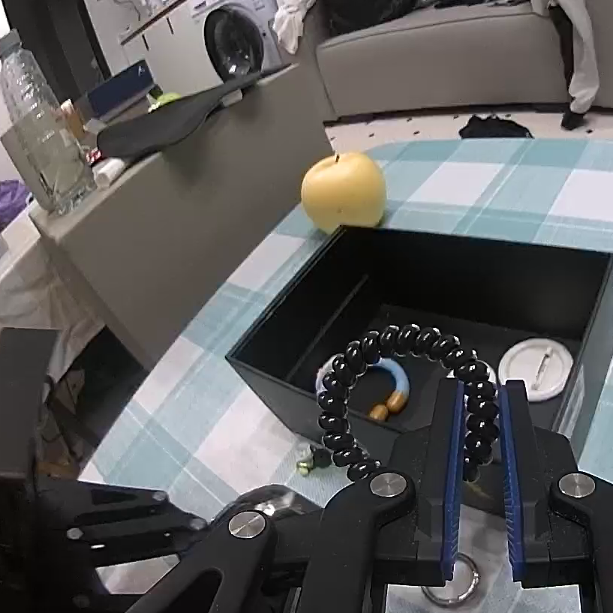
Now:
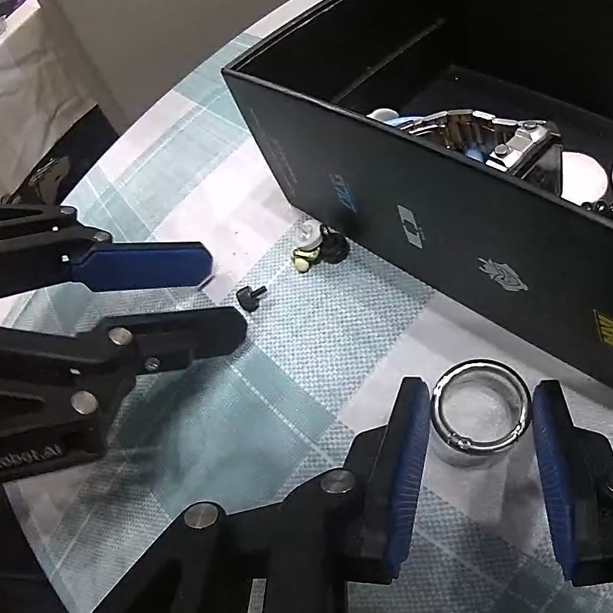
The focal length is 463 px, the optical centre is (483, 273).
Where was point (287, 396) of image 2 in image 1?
hidden
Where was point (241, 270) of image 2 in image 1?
[265, 478]
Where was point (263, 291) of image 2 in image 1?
[282, 489]
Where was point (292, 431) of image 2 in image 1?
hidden
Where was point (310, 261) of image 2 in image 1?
[308, 468]
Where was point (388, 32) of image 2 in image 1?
[329, 299]
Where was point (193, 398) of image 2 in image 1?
hidden
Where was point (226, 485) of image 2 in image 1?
out of view
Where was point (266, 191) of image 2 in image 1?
[271, 421]
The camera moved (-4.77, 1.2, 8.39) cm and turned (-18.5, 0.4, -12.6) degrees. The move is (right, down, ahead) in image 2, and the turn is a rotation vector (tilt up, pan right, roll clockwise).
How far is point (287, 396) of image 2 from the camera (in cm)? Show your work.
In image 1: hidden, so can't triangulate
Depth ≈ 14.1 cm
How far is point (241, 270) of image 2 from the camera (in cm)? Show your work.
In image 1: (265, 478)
Lens distortion: too large to triangulate
Depth ≈ 16.8 cm
